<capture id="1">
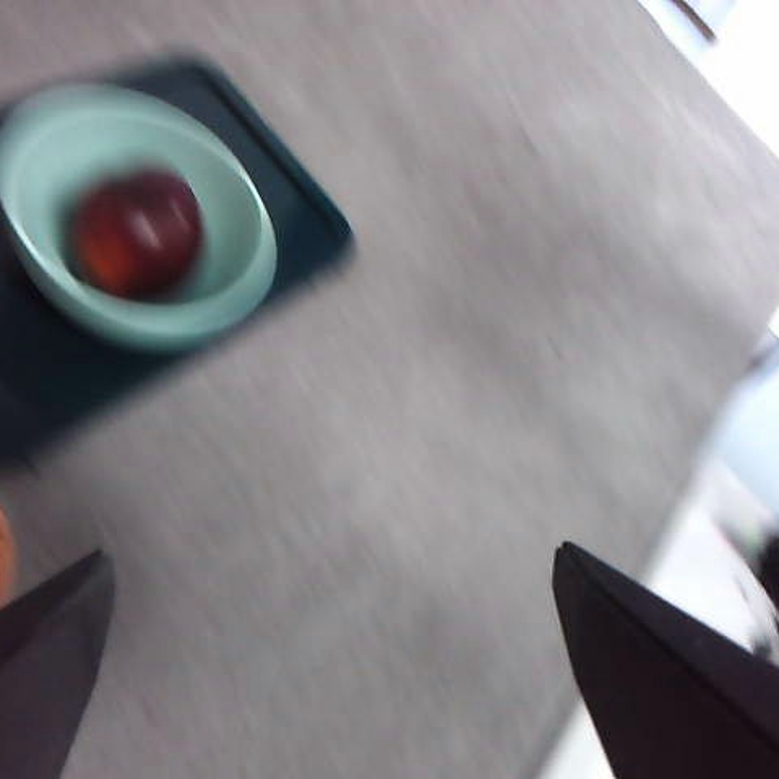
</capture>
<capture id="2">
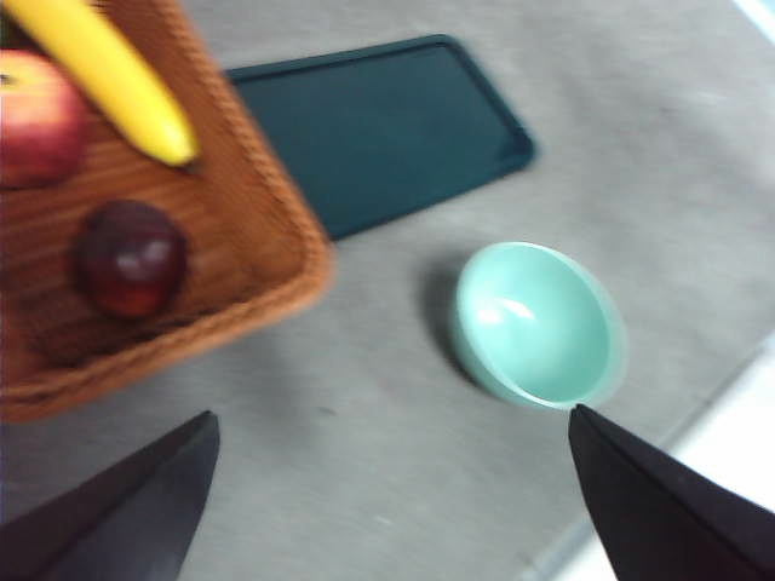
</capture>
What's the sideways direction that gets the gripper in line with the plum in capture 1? Left
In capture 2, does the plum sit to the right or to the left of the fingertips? Left
